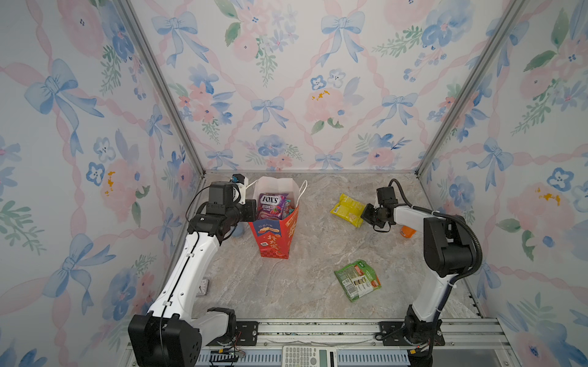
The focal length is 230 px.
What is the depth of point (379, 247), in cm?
95.5
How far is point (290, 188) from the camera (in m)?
0.884
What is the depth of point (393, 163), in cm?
124.0
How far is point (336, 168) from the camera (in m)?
1.265
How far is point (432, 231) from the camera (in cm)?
54.4
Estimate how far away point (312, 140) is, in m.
1.125
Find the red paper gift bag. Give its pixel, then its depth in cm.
(273, 238), 81.0 cm
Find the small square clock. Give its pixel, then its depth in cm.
(202, 290), 81.8 cm
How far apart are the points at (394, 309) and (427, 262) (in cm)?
33.3
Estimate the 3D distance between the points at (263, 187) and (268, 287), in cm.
37.7
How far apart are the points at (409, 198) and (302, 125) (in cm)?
63.6
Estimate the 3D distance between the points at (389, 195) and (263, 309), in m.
0.607
